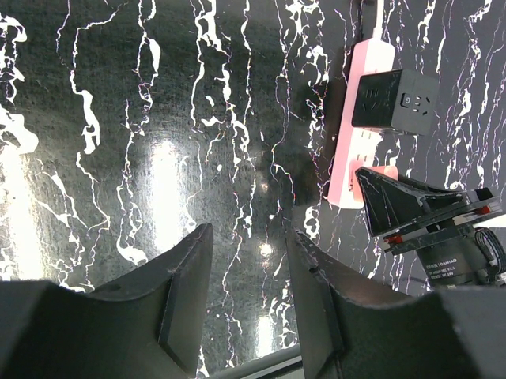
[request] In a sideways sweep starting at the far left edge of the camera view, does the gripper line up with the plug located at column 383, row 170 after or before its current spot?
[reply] after
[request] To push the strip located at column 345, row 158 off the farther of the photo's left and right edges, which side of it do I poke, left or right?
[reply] right
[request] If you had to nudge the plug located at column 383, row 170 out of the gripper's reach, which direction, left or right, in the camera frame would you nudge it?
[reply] right
